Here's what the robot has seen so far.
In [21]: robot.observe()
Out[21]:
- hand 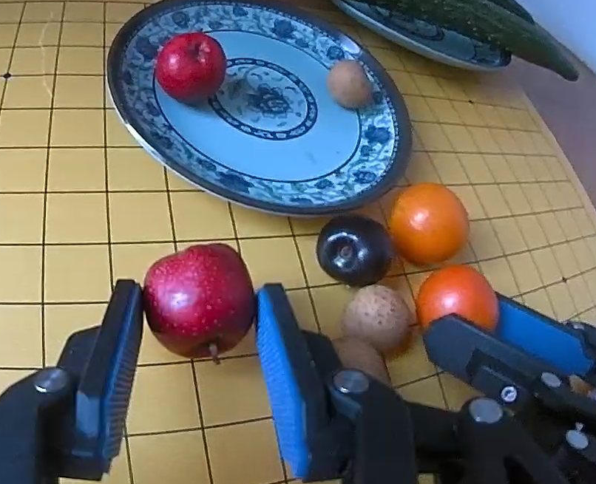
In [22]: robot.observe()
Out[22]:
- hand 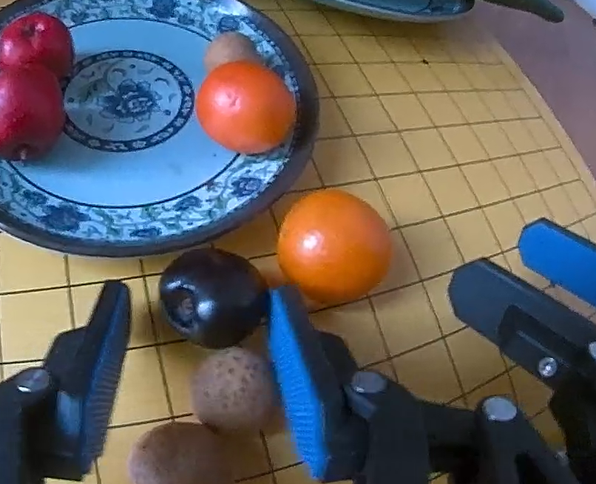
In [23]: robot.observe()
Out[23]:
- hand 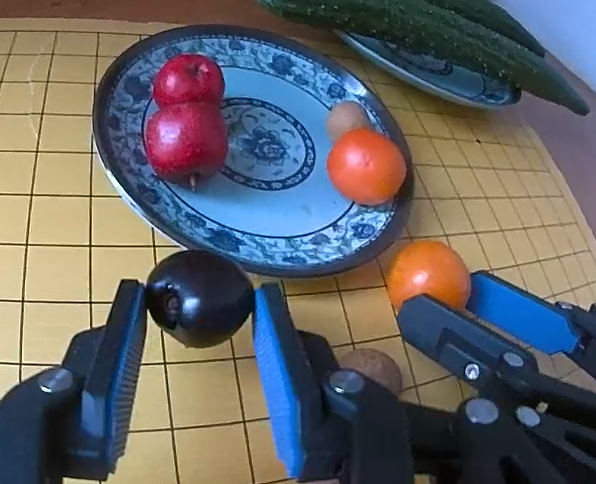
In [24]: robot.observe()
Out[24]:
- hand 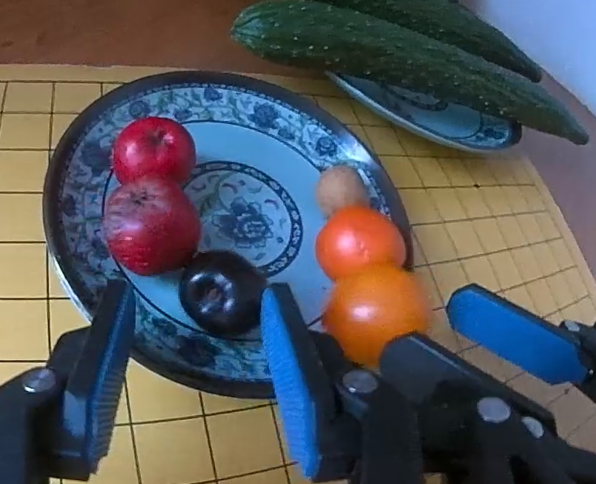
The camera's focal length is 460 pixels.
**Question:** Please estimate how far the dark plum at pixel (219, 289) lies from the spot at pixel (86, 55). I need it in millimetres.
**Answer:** Close to 160 millimeters.

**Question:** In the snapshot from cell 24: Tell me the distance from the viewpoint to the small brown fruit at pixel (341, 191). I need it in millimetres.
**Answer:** Approximately 182 millimeters.

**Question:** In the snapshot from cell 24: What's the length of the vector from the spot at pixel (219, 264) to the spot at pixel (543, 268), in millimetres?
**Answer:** Roughly 213 millimeters in a straight line.

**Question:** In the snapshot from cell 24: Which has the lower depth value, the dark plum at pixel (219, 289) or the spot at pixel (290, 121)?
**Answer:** Going with the dark plum at pixel (219, 289).

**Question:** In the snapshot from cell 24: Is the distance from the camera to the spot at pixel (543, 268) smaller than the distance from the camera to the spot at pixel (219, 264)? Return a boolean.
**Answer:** false

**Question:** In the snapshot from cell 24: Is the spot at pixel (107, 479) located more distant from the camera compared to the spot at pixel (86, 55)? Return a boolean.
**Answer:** false

